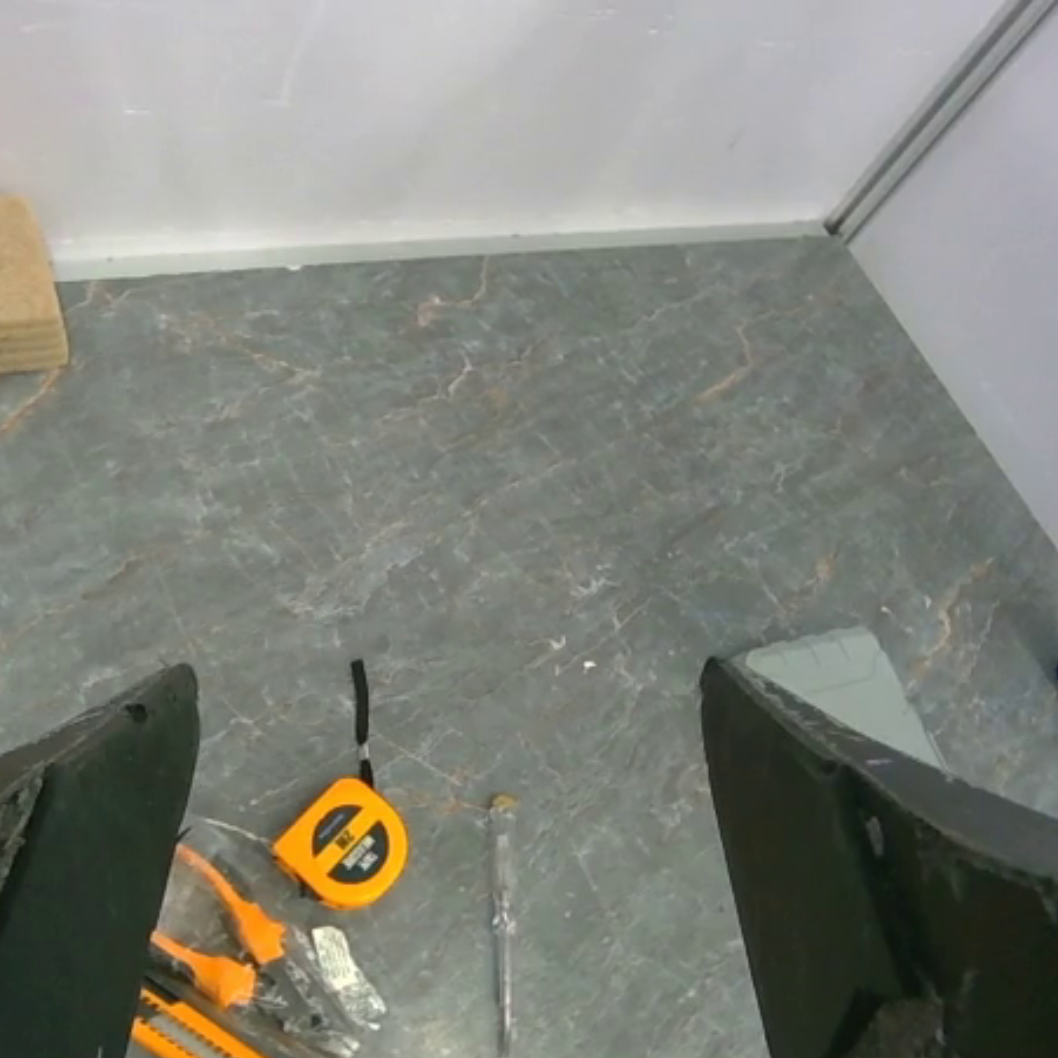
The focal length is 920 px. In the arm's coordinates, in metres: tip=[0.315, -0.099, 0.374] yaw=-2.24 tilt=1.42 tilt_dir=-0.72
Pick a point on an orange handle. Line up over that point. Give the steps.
Orange handle: at (261, 937)
Spot straight below the gripper: (243, 970)
Error right in the image ~ 0.007 m
Error up in the image ~ 0.016 m
Image right, in the arm's axes = (cos(yaw), sin(yaw)) = (cos(-2.24), sin(-2.24)) = (-0.620, -0.784)
Image up, in the arm's axes = (-sin(yaw), cos(yaw)) = (0.784, -0.620)
Move = error right * image right + error up * image up = 0.007 * (-0.620, -0.784) + 0.016 * (0.784, -0.620) = (0.008, -0.015) m
Goal = tip + move = (0.315, -0.099) + (0.008, -0.015) = (0.323, -0.114) m
Distance to move = sqrt(0.008**2 + (-0.015)**2) = 0.017 m
Lined up before the move (within 0.02 m)? 0.017 < 0.02, so yes
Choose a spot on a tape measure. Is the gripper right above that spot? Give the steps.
Tape measure: at (343, 850)
Spot straight below the gripper: (243, 970)
Error right in the image ~ 0.044 m
Error up in the image ~ 0.059 m
Image right, in the arm's axes = (cos(yaw), sin(yaw)) = (cos(-2.24), sin(-2.24)) = (-0.620, -0.784)
Image up, in the arm's axes = (-sin(yaw), cos(yaw)) = (0.784, -0.620)
Move = error right * image right + error up * image up = 0.044 * (-0.620, -0.784) + 0.059 * (0.784, -0.620) = (0.019, -0.071) m
Goal = tip + move = (0.315, -0.099) + (0.019, -0.071) = (0.334, -0.170) m
Distance to move = sqrt(0.019**2 + (-0.071)**2) = 0.073 m
Lined up (within 0.02 m)? 0.073 >= 0.02, so no
